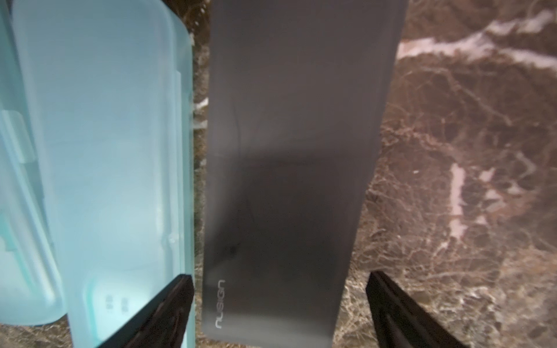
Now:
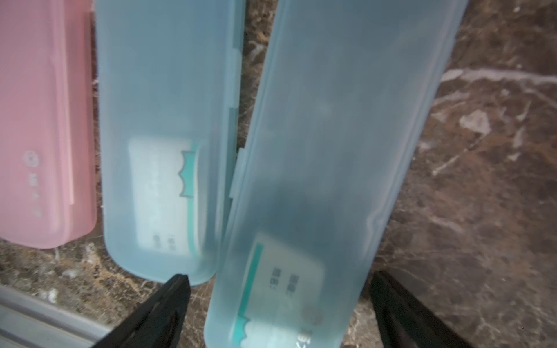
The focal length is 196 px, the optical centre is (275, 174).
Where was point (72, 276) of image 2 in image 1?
out of view
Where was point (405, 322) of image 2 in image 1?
on the gripper
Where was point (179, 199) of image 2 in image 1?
[8, 253]
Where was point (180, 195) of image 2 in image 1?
[7, 249]
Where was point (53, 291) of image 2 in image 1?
out of view
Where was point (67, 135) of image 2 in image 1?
out of view
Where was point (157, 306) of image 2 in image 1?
on the gripper
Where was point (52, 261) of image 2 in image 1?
out of view
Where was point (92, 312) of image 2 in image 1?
out of view
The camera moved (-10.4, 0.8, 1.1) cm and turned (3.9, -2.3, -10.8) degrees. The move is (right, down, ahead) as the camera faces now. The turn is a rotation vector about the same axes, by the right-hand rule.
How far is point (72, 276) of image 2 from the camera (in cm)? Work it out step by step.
Same point in image 1: out of view, so can't triangulate
Depth ~ 14.9 cm
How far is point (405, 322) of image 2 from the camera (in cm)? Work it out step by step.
Same point in image 1: it moves with the camera, so can't triangulate
Depth ~ 6.8 cm
